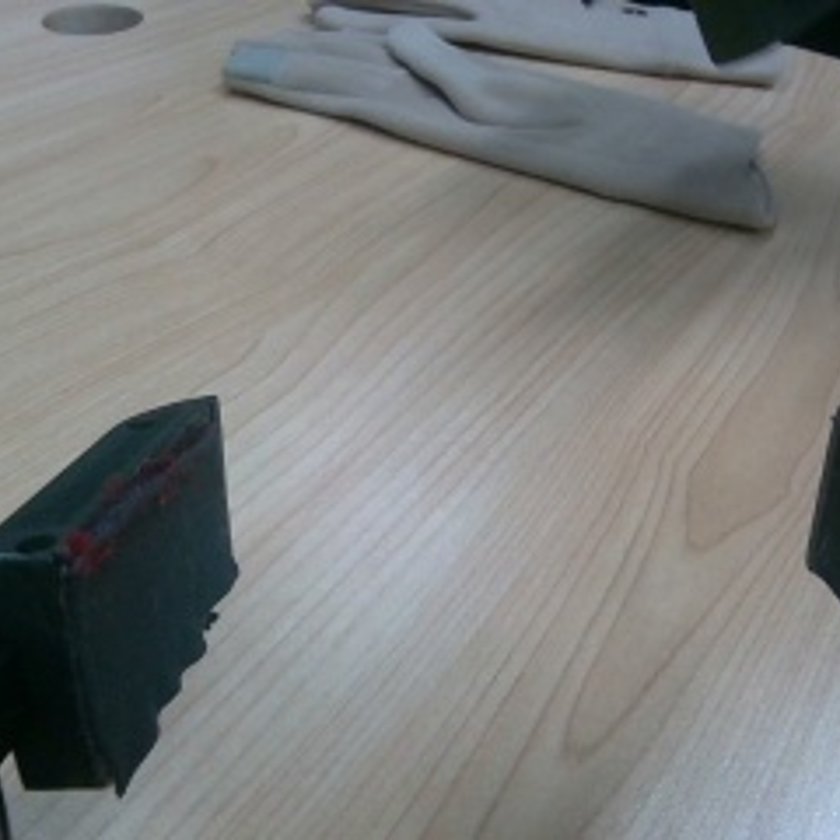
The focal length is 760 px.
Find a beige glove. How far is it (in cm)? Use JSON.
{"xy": [617, 145], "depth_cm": 31.4}
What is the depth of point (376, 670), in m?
0.15
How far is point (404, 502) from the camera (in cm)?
18.0
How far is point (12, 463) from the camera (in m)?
0.18
